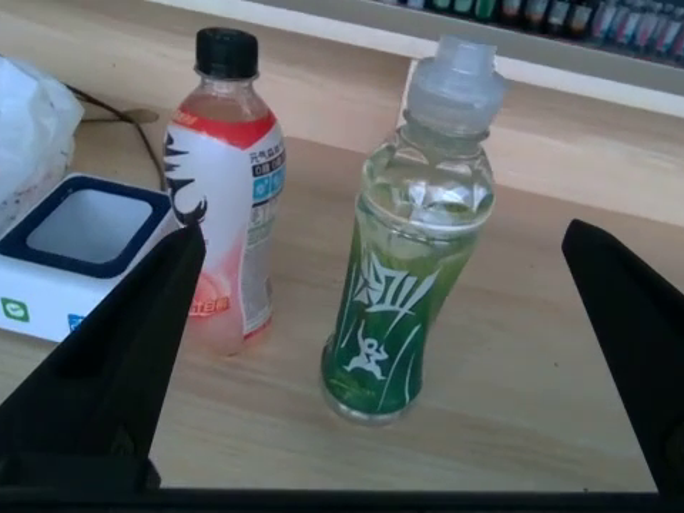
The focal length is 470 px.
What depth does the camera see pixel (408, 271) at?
0.225 m.
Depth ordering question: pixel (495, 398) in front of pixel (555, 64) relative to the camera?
Yes.
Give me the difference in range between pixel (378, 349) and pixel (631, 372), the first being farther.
0.168 m.
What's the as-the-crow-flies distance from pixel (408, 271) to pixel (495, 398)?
0.172 m.
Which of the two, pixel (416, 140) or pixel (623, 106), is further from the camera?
Pixel (623, 106).
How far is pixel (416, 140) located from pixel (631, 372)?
0.140 m.
